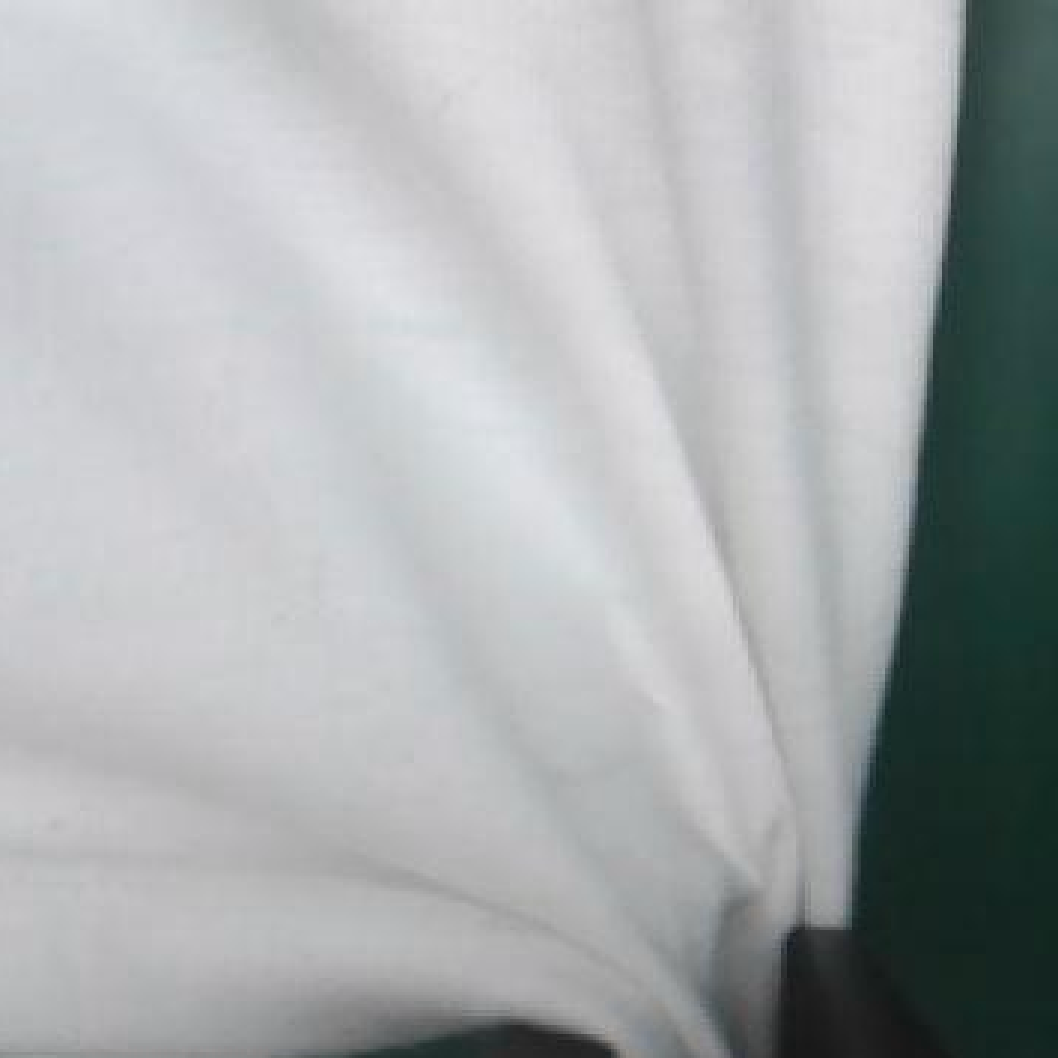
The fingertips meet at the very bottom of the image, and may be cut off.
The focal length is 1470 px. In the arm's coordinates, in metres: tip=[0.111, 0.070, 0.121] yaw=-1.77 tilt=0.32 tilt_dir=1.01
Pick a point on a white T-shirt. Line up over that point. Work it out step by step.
White T-shirt: at (552, 350)
Where the gripper would land: (827, 843)
Offset right in the image ≈ -0.026 m
Offset up in the image ≈ 0.054 m
Image right, in the arm's axes = (cos(yaw), sin(yaw)) = (cos(-1.77), sin(-1.77)) = (-0.198, -0.980)
Image up, in the arm's axes = (-sin(yaw), cos(yaw)) = (0.980, -0.198)
Move = offset right * image right + offset up * image up = -0.026 * (-0.198, -0.980) + 0.054 * (0.980, -0.198) = (0.058, 0.015) m
Target = tip + move = (0.111, 0.070) + (0.058, 0.015) = (0.169, 0.085) m
Length of the move = sqrt(0.058^2 + 0.015^2) = 0.060 m
Lined up already (within 0.02 m)? 0.060 >= 0.02, so no
